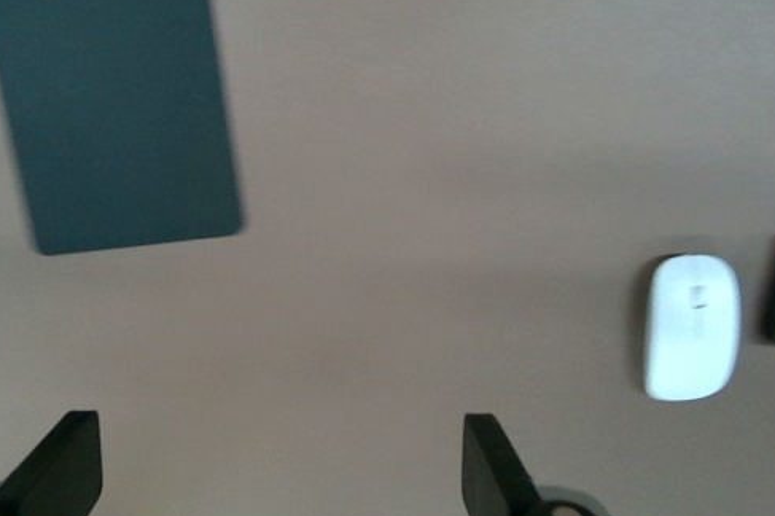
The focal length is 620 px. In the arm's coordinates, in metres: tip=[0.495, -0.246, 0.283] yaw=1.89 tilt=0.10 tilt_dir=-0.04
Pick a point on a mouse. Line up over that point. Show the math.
Mouse: pixel (691, 343)
Going straight down, the gripper lands at: (320, 227)
Offset right in the picture ≈ 0.263 m
Offset up in the picture ≈ -0.084 m
Picture right, in the arm's axes = (cos(yaw), sin(yaw)) = (cos(1.89), sin(1.89)) = (-0.314, 0.949)
Picture up, in the arm's axes = (-sin(yaw), cos(yaw)) = (-0.949, -0.314)
Move = offset right · picture right + offset up · picture up = 0.263 · (-0.314, 0.949) + (-0.084) · (-0.949, -0.314) = (-0.003, 0.276) m
New position = tip + move = (0.495, -0.246) + (-0.003, 0.276) = (0.492, 0.030) m
Distance to move = √((-0.003)² + 0.276²) = 0.276 m
Already lined up (within 0.02 m)? 0.276 ≥ 0.02, so no
